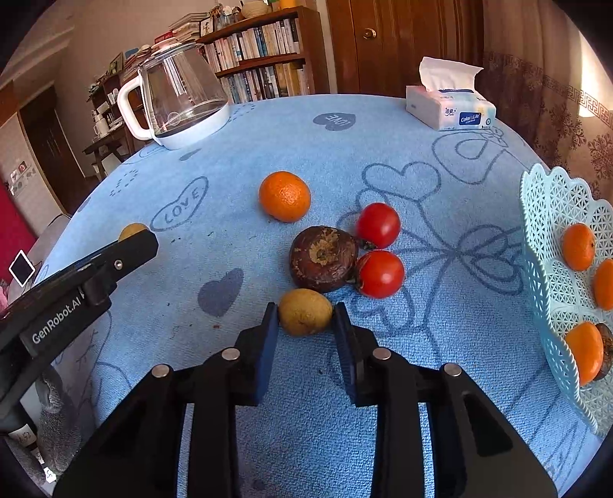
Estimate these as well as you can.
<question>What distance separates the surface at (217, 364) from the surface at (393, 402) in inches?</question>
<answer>2.3 inches</answer>
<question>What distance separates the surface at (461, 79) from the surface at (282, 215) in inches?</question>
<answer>14.1 inches</answer>
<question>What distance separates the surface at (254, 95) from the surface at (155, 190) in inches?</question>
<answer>47.3 inches</answer>
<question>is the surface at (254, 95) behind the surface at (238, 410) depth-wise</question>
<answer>yep</answer>
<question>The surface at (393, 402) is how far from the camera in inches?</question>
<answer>2.1 inches</answer>
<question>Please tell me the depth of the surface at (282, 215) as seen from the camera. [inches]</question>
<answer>6.5 inches</answer>
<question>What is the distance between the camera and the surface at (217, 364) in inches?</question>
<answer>2.8 inches</answer>
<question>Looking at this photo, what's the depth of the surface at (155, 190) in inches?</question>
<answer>9.9 inches</answer>
